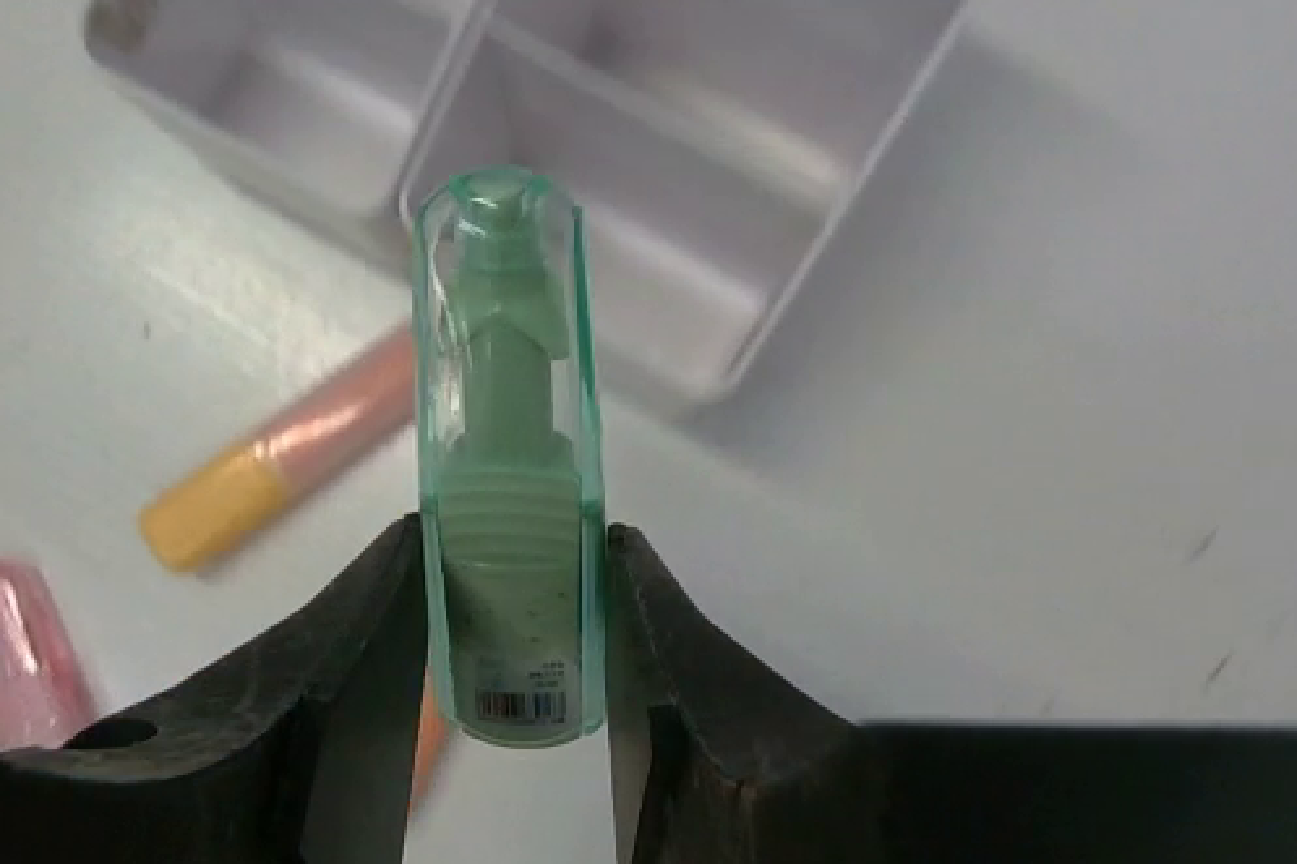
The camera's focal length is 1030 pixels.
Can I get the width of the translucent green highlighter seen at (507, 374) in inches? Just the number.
0.9
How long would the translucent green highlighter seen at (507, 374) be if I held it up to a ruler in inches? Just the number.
3.1
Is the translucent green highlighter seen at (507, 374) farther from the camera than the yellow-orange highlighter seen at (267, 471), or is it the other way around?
yellow-orange highlighter
